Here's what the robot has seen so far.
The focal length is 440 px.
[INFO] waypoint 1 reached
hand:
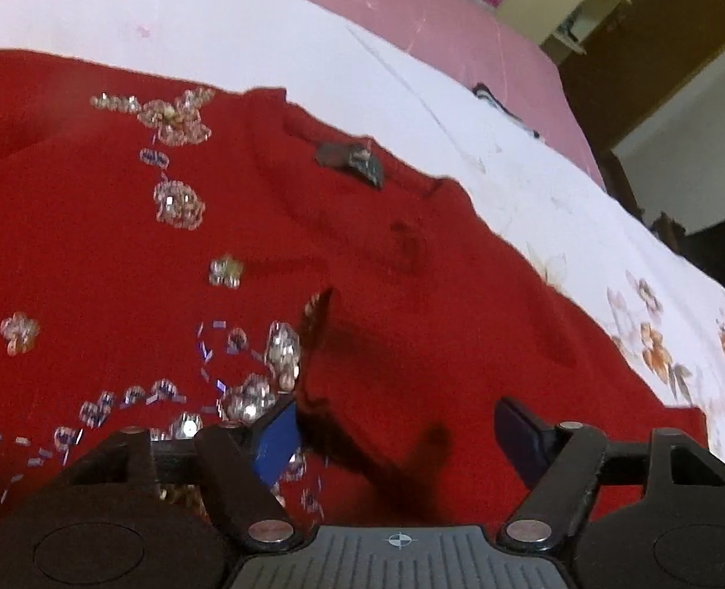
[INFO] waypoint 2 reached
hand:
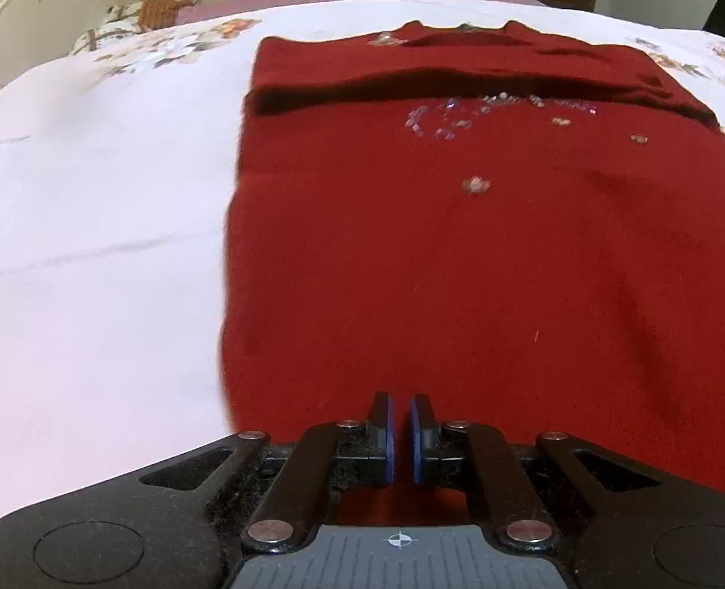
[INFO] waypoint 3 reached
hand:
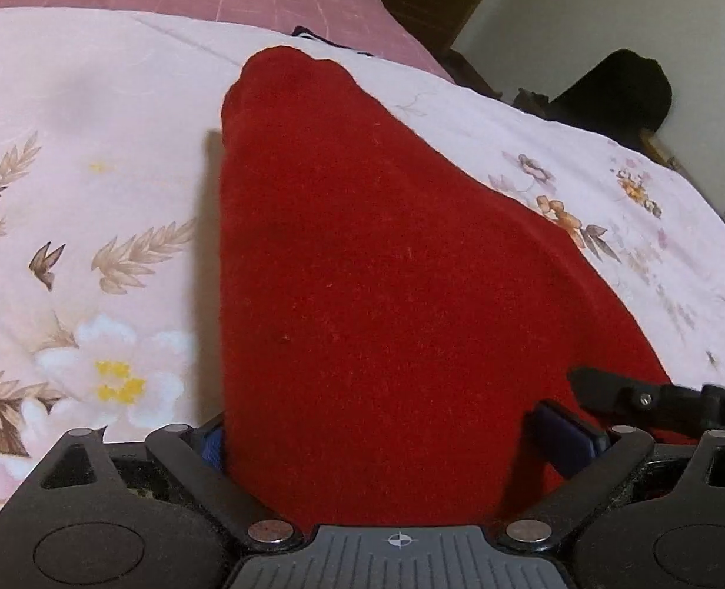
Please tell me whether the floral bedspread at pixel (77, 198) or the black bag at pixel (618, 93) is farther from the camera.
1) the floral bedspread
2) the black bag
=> 2)
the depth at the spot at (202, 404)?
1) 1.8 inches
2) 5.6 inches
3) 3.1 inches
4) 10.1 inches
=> 2)
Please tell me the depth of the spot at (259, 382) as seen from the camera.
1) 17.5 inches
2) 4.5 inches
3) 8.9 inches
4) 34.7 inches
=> 2)
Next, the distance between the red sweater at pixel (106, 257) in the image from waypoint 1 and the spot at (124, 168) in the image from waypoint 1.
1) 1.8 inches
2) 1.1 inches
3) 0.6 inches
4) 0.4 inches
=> 1)
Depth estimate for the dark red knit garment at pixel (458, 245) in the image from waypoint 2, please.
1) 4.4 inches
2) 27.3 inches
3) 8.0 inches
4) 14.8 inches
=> 3)
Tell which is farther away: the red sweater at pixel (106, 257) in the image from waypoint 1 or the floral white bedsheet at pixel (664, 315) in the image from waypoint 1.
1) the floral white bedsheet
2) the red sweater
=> 1)
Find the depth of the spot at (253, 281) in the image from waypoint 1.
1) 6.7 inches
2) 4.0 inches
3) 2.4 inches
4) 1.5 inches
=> 1)
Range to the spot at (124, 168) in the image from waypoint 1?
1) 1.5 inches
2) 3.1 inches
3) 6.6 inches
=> 3)
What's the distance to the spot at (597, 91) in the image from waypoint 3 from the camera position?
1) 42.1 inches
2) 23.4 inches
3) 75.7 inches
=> 3)
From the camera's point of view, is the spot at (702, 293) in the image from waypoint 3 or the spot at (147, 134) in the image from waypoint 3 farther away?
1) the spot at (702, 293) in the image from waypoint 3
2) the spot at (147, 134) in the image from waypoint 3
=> 1)
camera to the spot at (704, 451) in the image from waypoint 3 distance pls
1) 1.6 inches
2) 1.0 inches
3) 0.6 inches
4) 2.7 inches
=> 4)
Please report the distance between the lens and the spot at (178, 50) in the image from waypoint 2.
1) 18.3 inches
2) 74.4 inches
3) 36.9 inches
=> 1)
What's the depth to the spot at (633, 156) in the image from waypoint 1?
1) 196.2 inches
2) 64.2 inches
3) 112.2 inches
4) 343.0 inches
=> 3)
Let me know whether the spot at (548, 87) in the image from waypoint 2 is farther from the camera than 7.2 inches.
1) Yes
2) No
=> 1)
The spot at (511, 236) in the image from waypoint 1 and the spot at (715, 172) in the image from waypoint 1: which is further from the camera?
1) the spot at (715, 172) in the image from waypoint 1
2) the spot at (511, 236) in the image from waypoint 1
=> 1)
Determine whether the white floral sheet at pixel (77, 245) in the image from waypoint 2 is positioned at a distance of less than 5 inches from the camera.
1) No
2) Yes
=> 1)
